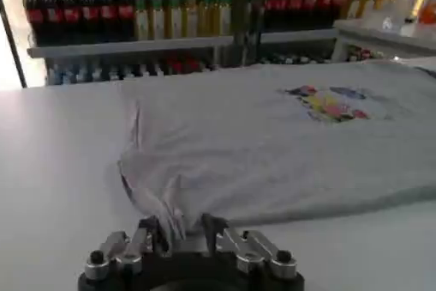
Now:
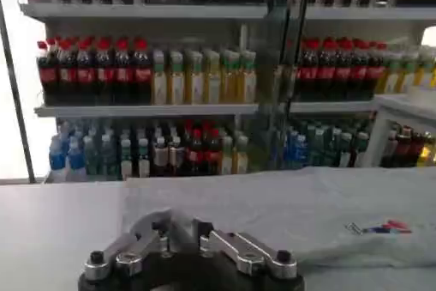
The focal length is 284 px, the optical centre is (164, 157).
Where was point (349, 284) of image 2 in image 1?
[265, 118]
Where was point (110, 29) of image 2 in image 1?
out of view
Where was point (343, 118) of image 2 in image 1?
[312, 48]
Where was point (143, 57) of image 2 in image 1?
out of view
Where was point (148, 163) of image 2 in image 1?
hidden
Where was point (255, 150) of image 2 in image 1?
hidden
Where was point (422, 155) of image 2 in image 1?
hidden
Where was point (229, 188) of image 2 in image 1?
[198, 83]
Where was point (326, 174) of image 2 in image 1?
[271, 73]
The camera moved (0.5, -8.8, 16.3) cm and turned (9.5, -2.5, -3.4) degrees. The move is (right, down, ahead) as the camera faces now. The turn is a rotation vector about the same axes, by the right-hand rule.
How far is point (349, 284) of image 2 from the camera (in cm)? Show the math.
Same point in image 1: (265, 118)
Lens distortion: small
Without the rotation = (265, 118) rotated by (-9.5, 2.5, 3.4) degrees = (279, 172)
Shift in y = 172 − 284 = -112 px
Pixels from centre = 172 − 157 = 15 px
Depth = (focal length × move down − pixels from centre × move ahead) / shift = (284 × (-8.8) − 15 × 16.3) / (-112) = (-2499.2 − 244.5) / (-112) = -2743.7 / (-112) = 24.5 cm
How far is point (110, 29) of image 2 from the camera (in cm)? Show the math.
Same point in image 1: out of view, so can't triangulate
Depth ≈ 130.4 cm
